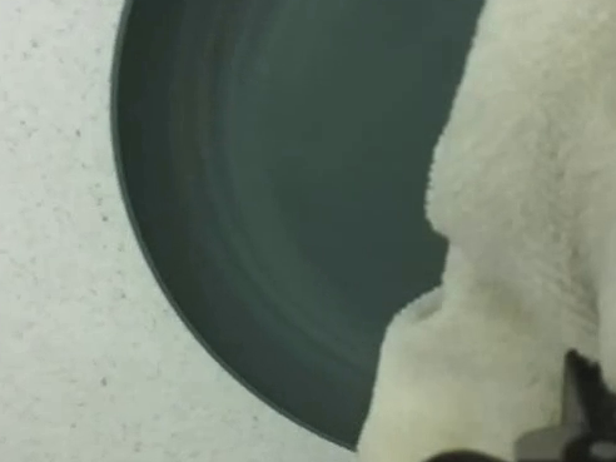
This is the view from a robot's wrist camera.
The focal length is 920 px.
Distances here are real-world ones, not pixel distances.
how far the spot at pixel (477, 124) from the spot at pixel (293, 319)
20.0 centimetres
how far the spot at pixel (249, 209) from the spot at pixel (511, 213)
18.7 centimetres
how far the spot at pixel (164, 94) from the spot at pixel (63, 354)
13.7 centimetres
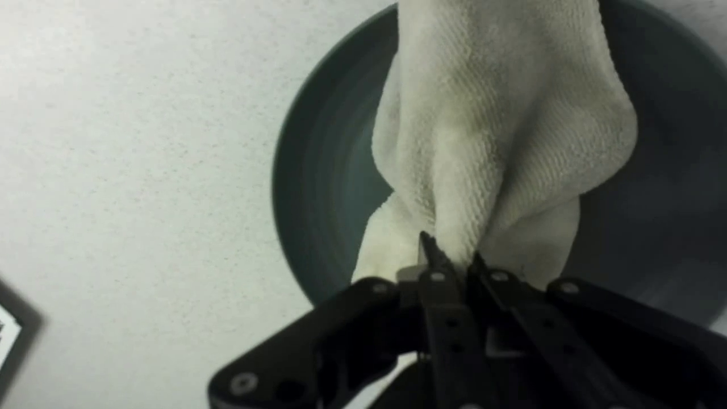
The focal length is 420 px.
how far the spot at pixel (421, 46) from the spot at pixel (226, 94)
17.1 centimetres
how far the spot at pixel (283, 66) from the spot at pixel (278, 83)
1.2 centimetres
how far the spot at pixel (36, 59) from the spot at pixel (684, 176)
43.5 centimetres
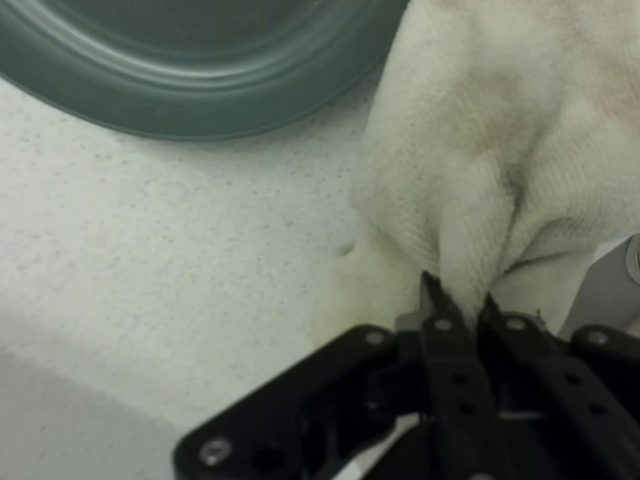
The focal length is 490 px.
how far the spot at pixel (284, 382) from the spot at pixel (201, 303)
25.7 centimetres
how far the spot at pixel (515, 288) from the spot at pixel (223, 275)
22.0 centimetres
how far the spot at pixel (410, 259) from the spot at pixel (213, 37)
15.5 centimetres
